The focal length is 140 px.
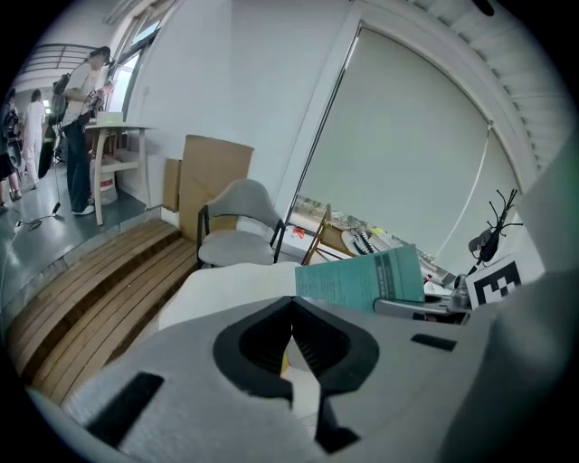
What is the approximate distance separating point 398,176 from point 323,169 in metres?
0.655

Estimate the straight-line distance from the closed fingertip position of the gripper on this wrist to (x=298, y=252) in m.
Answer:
1.016

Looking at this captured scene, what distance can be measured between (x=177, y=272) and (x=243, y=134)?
3.616 ft

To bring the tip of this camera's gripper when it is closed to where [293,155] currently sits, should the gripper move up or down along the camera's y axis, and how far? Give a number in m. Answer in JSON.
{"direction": "up", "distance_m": 0.560}

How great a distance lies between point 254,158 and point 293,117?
1.266 feet

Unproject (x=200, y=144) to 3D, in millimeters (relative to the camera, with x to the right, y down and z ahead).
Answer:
(-683, -685, 838)

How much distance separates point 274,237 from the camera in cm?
94.5

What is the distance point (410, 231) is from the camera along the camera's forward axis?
1.085 metres

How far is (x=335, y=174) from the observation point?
1018mm

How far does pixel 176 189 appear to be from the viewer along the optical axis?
101.9 centimetres

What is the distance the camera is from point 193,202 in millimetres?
1026

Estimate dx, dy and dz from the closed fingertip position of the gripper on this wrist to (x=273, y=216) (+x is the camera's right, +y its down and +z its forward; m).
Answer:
(-0.109, -0.161, 0.806)

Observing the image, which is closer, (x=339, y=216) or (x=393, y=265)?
(x=393, y=265)

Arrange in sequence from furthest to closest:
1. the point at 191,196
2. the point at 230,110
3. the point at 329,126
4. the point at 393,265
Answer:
the point at 191,196
the point at 329,126
the point at 230,110
the point at 393,265

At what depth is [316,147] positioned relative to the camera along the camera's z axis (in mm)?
955

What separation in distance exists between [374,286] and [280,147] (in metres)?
0.935

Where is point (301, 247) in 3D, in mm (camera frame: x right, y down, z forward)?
(108, 124, 1113)

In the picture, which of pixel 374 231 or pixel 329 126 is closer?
pixel 374 231

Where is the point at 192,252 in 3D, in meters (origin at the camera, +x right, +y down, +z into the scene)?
(-0.832, 0.176, 1.030)

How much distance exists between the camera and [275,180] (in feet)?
3.041

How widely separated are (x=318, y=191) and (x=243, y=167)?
0.620m

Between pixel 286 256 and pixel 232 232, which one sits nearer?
pixel 232 232

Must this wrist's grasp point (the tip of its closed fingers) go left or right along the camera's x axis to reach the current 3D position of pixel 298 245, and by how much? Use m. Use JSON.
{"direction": "right", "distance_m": 0.071}

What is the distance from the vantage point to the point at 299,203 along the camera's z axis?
1280 millimetres

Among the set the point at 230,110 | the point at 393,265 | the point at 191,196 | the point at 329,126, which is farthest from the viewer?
the point at 191,196

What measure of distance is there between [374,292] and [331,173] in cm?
103.2

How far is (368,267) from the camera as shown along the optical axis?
20.6 centimetres
